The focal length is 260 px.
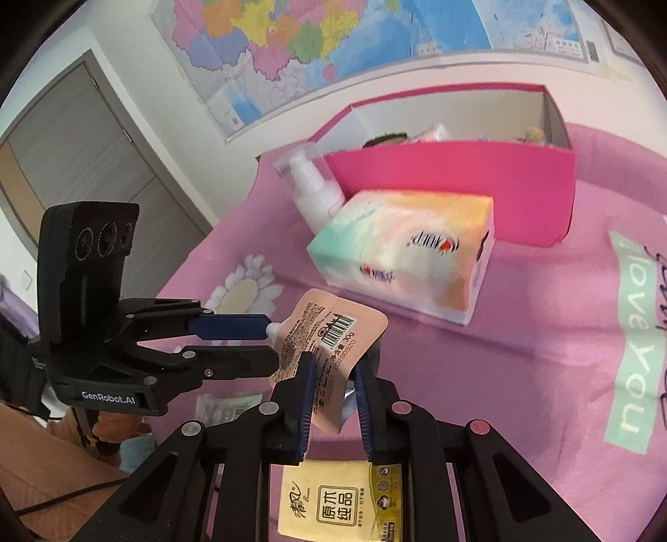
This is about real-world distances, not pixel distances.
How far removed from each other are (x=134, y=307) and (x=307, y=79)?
18.39 inches

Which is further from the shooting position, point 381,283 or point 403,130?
point 403,130

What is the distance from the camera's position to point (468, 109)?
226 millimetres

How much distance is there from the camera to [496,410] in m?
0.117

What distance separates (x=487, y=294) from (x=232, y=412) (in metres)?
0.217

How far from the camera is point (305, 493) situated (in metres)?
0.109

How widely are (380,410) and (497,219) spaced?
0.575 feet

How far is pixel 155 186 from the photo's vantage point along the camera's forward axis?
1.063 meters

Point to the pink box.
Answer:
[531, 191]

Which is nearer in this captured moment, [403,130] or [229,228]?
[403,130]

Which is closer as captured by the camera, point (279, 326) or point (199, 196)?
point (279, 326)

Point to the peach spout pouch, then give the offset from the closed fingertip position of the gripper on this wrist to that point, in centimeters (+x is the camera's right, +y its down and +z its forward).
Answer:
(332, 340), offset (-0.3, -1.5, -1.0)

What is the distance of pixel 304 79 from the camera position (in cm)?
35.6

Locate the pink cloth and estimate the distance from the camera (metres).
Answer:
(521, 334), 0.133 metres

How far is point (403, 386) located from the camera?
0.506ft

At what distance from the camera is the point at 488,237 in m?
0.155

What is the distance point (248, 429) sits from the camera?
64 millimetres

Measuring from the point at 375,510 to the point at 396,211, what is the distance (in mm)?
187

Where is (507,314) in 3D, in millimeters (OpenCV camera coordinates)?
(117, 14, 147)

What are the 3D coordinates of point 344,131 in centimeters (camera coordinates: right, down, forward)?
(1.2, -23.0, 31.3)
